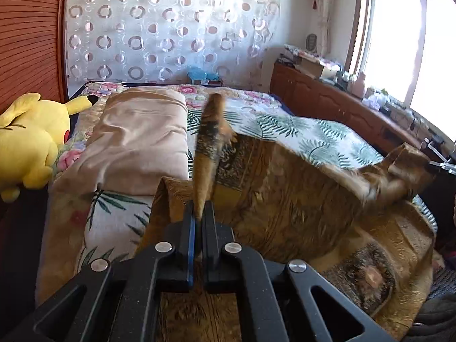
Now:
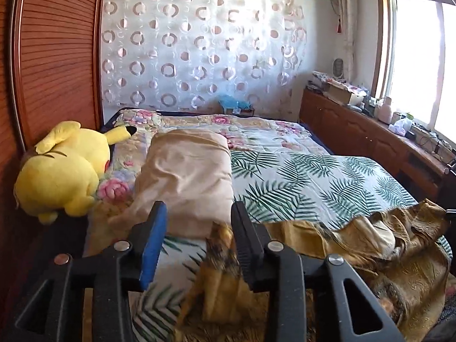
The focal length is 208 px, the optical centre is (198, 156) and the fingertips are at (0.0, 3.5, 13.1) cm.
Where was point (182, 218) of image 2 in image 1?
[127, 173]
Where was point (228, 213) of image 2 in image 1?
[179, 167]
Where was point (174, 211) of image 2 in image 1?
[118, 165]
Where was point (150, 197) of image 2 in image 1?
[94, 153]
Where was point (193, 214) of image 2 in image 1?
[139, 167]
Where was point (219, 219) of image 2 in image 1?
[168, 173]
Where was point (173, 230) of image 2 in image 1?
[117, 186]
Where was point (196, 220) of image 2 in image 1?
[142, 174]
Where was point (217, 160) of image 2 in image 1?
[170, 114]
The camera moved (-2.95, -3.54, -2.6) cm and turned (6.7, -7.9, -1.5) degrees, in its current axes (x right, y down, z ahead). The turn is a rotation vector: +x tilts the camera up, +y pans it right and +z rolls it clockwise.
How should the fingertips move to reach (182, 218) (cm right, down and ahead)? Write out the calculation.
Same point in image 1: (127, 173)
Lens distortion: too large to triangulate
Estimated depth: about 25.4 cm
Right of the camera: about -2.0 cm
Down from the camera: about 7.8 cm
From the fingertips = (right, down, depth) - fingertips = (-2.0, 7.8, 25.4) - (0.0, 3.5, 13.1) = (-2.0, 4.3, 12.3) cm
Between the fingers? no
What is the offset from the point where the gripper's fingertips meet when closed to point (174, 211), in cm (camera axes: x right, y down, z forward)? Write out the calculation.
Same point in image 1: (118, 165)
Lens distortion: too large to triangulate
Estimated depth: about 25.7 cm
Right of the camera: about -3.1 cm
Down from the camera: about 6.9 cm
From the fingertips = (right, down, depth) - fingertips = (-3.1, 6.9, 25.7) - (0.0, 3.5, 13.1) = (-3.1, 3.4, 12.6) cm
Between the fingers? no
